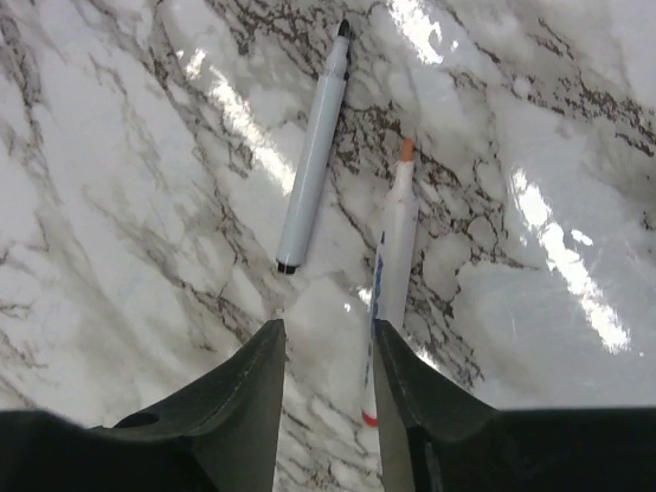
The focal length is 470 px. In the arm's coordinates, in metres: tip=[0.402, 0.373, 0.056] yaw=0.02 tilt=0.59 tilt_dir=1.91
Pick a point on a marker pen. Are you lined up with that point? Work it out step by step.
Marker pen: at (325, 113)
Spot straight below the gripper: (350, 293)
Error right in the image: about -0.007 m
Error up in the image: about 0.066 m
Image right, in the arm's axes = (cos(yaw), sin(yaw)) = (cos(0.02), sin(0.02)) = (1.000, 0.020)
Image up, in the arm's axes = (-sin(yaw), cos(yaw)) = (-0.020, 1.000)
Move = error right * image right + error up * image up = -0.007 * (1.000, 0.020) + 0.066 * (-0.020, 1.000) = (-0.008, 0.066) m
New position = tip + move = (0.402, 0.373) + (-0.008, 0.066) = (0.394, 0.439) m
Length of the move = sqrt((-0.008)^2 + 0.066^2) = 0.066 m
Lined up (within 0.02 m)? 0.066 >= 0.02, so no
